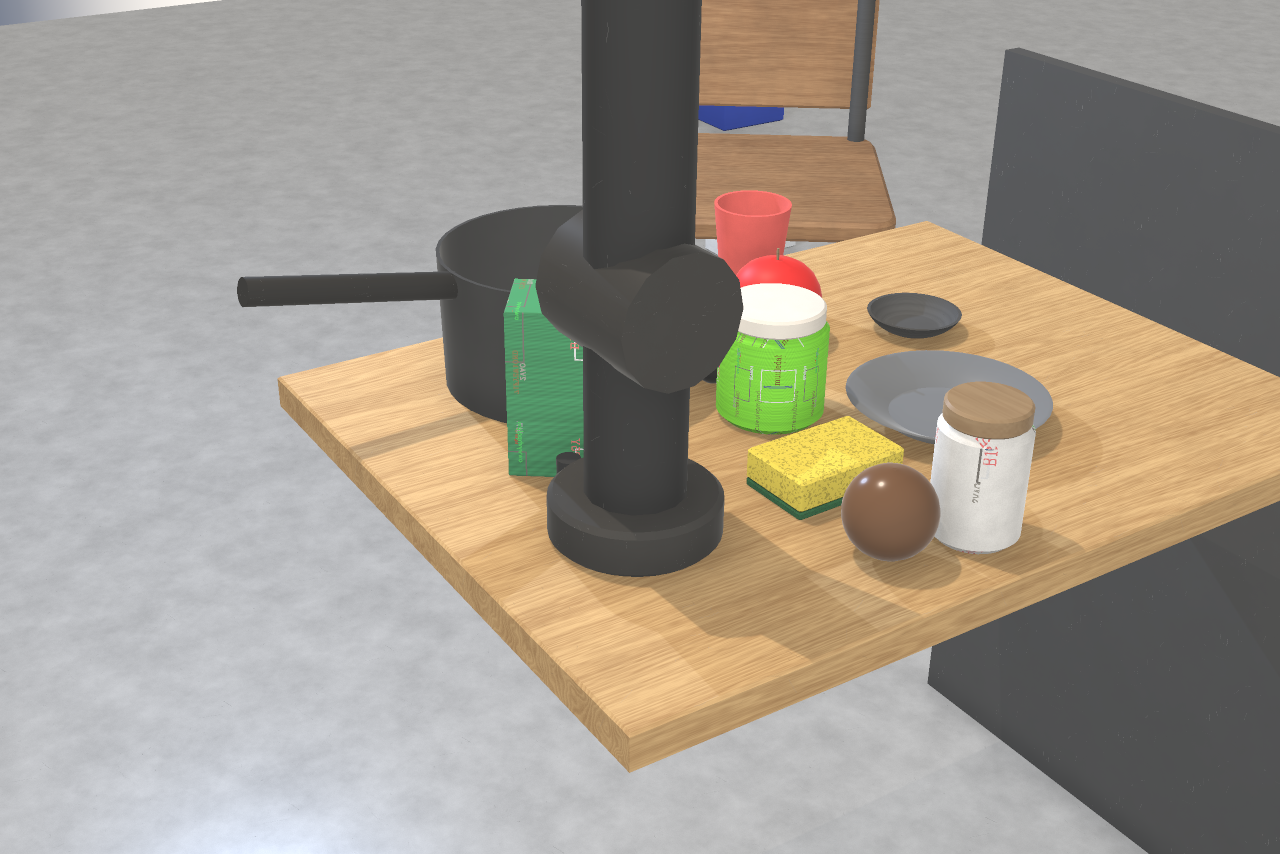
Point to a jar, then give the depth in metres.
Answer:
(776,361), 1.182 metres

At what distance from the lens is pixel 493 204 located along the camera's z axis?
11.790 feet

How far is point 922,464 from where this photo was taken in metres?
1.179

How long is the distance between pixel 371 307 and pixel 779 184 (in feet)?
3.407

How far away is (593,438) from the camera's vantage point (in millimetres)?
1029

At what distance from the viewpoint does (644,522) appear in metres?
1.032

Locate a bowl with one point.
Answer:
(914, 314)

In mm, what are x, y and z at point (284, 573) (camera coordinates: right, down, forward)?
(-510, 210, 2222)

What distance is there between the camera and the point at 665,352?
96.9 cm

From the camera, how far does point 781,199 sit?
1.412m

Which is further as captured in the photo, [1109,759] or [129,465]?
[129,465]

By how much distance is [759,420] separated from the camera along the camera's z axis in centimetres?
120.7

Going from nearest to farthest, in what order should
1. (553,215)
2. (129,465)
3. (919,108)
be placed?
(553,215), (129,465), (919,108)

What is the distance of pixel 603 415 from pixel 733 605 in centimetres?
15.0

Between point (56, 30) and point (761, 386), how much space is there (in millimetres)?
4449

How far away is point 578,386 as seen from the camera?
3.666 feet

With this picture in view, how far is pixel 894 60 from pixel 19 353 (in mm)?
2900

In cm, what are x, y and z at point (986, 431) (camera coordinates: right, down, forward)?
(22.8, 0.3, 102.0)

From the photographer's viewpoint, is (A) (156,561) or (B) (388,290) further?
(A) (156,561)
